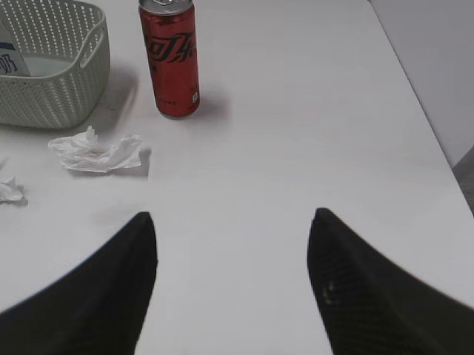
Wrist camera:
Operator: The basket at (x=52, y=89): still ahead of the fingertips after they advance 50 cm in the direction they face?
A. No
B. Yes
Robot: A.
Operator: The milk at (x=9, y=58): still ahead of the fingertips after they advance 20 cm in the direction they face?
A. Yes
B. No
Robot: A.
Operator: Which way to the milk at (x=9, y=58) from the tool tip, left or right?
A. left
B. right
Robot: A.
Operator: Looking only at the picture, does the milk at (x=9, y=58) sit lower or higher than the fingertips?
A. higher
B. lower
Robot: A.
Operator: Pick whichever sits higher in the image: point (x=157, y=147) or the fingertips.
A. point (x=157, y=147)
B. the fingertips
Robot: A.
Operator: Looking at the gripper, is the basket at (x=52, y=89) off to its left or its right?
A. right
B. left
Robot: B.
